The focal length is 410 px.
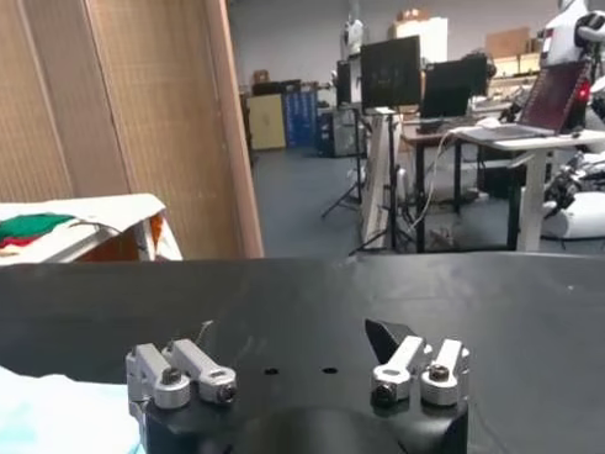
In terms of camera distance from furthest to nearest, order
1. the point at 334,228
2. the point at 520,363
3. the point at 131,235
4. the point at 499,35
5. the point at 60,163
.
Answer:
the point at 499,35 > the point at 334,228 > the point at 60,163 > the point at 131,235 > the point at 520,363

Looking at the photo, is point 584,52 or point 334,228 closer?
point 584,52

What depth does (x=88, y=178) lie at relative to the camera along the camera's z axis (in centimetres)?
207.0

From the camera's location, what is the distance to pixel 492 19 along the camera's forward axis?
20.672 ft

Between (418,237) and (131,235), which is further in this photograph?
(418,237)

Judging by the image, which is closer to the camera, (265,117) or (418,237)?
(418,237)

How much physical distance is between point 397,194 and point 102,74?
1.630 meters

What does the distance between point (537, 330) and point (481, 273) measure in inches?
5.20

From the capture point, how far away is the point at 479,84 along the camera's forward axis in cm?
379.4

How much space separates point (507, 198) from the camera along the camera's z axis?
11.708ft

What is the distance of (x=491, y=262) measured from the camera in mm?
581

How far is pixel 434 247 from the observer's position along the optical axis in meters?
2.610

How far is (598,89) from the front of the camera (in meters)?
2.190

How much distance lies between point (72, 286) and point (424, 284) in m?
0.547

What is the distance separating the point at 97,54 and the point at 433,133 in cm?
168.0

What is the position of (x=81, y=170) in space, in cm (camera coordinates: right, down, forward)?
(-117.8, -29.9, 208.0)

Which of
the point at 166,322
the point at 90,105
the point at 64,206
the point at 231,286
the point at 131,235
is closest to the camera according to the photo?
the point at 166,322

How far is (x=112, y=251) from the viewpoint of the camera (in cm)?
130.4

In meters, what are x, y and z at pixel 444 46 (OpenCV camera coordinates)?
(2.197, -2.812, 6.524)

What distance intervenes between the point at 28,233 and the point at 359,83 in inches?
101.47

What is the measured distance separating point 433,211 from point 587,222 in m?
1.087

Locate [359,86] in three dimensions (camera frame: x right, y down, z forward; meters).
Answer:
(0.408, -1.020, 3.018)

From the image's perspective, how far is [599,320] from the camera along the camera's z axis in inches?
17.15
